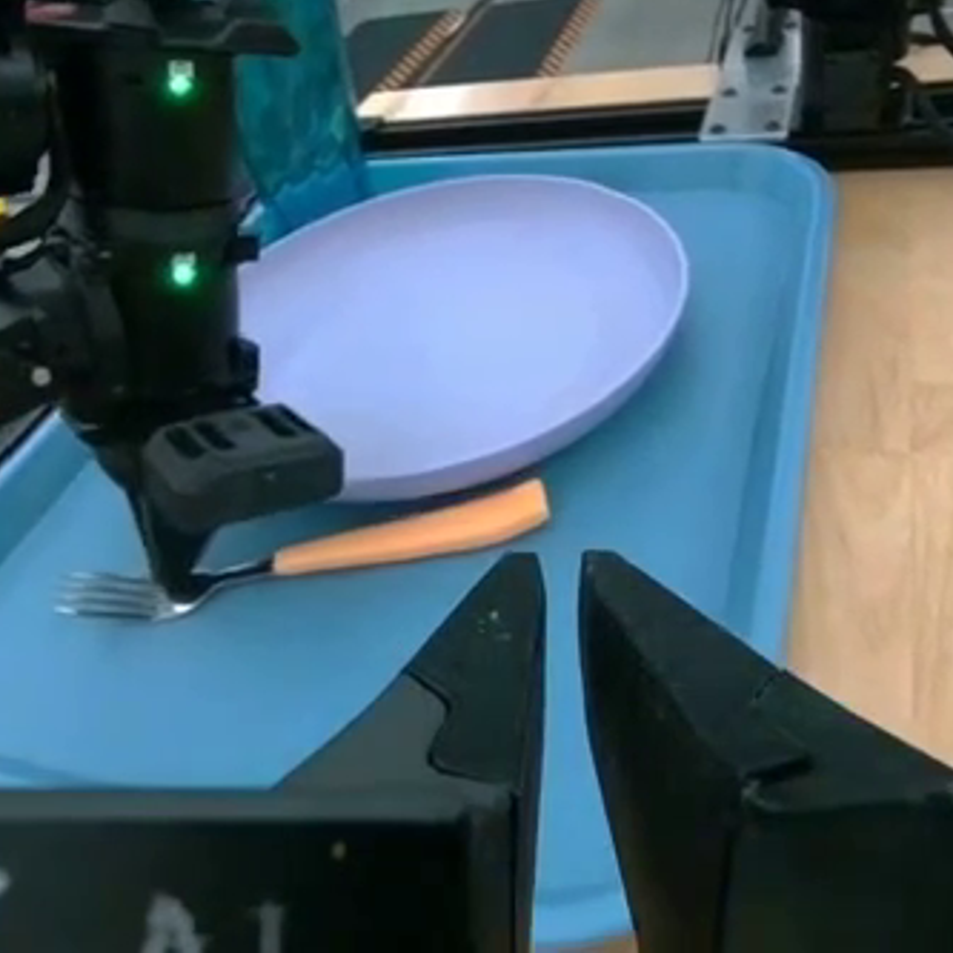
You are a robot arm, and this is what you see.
- Tell me the sideways distance I'd have to cover to line up with the tines at (101, 602).
a. 16.8 cm to the left
b. 16.8 cm to the right
- a
- How much space is there between your fingertips and the orange-handled fork at (382, 536)?
a. 26.9 cm
b. 40.5 cm
c. 17.8 cm
d. 61.0 cm
- a
- How far ahead of your fingertips is the tines at (101, 602), counting only the way the gripper faces?
a. 37.8 cm
b. 24.6 cm
c. 10.4 cm
d. 16.0 cm
- b
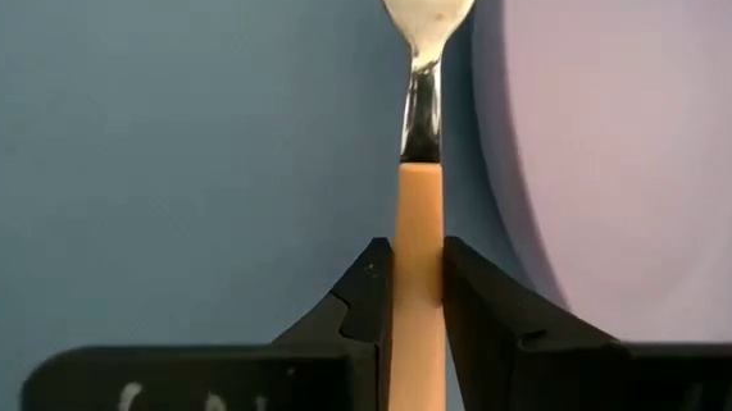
- How much space is there between your fingertips and the fork at (421, 269)?
- 1.5 cm.
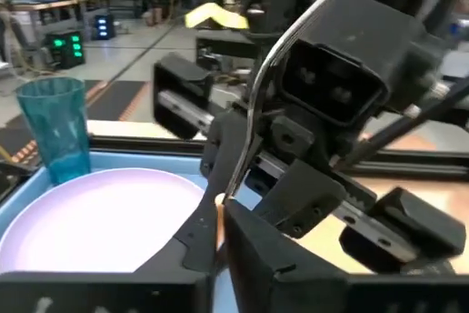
- How much space is there between your fingertips and the lavender plate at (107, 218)?
a. 45.1 cm
b. 31.3 cm
c. 21.8 cm
d. 64.8 cm
- b
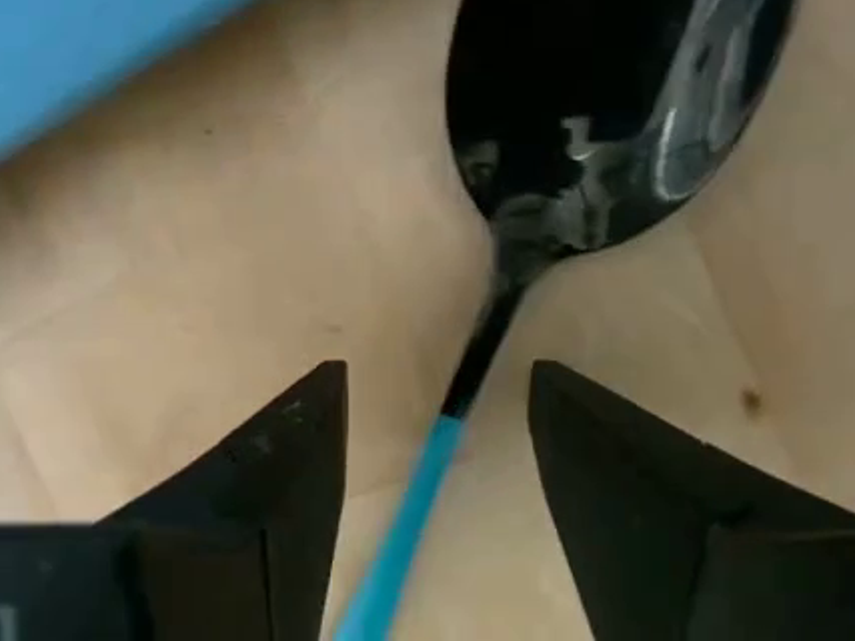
- How much space is there between your fingertips and the spoon at (621, 61)?
a. 25.5 cm
b. 12.2 cm
c. 5.9 cm
- c
